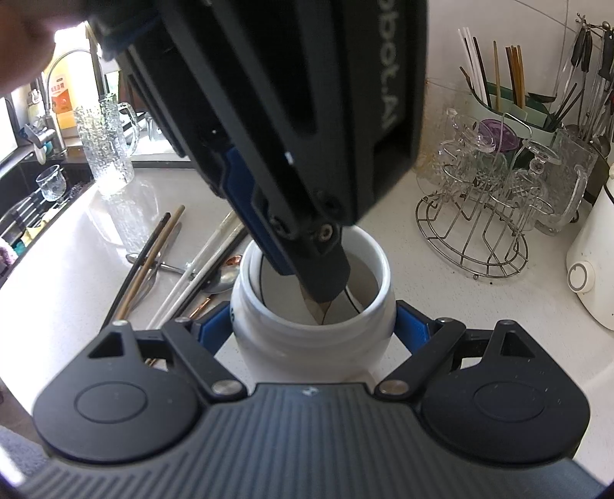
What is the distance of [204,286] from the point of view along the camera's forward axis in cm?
26.1

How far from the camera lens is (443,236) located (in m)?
0.337

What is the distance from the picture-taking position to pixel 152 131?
1.445ft

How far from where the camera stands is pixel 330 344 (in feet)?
0.332

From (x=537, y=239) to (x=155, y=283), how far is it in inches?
20.57

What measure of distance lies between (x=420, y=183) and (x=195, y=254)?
35.1 centimetres

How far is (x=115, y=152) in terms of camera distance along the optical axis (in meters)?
0.357

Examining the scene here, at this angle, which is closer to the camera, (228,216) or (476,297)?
(476,297)

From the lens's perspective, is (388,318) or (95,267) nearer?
(388,318)

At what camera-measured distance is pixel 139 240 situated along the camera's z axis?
12.65 inches

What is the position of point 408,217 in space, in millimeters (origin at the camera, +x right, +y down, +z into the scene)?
(131, -30, 365)

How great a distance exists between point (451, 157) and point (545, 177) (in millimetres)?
137

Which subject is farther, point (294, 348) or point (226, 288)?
point (226, 288)

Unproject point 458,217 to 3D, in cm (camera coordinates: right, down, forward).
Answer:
(20.7, -3.2, 36.2)

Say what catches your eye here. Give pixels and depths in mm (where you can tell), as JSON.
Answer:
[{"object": "spoon", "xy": [321, 311]}, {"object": "utensil holder", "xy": [510, 99], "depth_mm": 345}, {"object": "white ceramic jar", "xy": [307, 338], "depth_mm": 100}]

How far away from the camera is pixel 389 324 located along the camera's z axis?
0.396 ft

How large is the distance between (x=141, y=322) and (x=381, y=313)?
0.235 m

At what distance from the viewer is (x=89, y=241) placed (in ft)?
1.037
